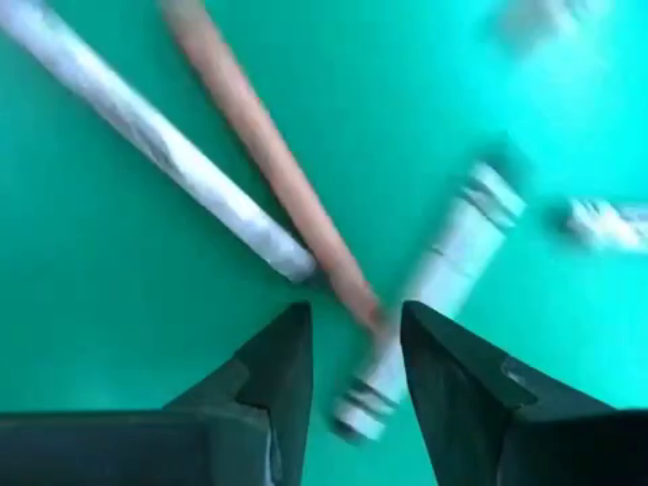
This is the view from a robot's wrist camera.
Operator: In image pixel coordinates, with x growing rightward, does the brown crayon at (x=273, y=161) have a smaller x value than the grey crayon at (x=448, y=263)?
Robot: yes
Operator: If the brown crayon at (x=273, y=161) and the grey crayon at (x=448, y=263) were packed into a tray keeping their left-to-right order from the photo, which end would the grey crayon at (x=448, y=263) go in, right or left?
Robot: right
